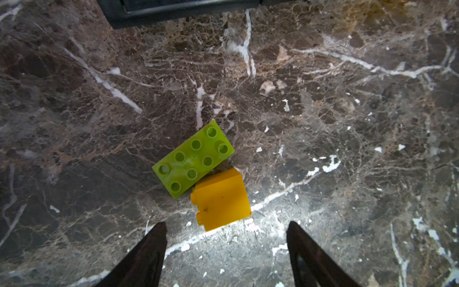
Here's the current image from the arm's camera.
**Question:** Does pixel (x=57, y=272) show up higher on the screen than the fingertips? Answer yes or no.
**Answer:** No.

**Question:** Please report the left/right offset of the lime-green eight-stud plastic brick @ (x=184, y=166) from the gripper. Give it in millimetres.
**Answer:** 32 millimetres to the left.

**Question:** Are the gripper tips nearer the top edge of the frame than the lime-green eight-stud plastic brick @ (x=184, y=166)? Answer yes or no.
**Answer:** No.

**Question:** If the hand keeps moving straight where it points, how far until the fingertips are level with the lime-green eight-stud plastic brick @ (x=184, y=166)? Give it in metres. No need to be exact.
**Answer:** 0.05 metres.

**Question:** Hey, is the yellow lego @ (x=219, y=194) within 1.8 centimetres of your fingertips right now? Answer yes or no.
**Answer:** No.

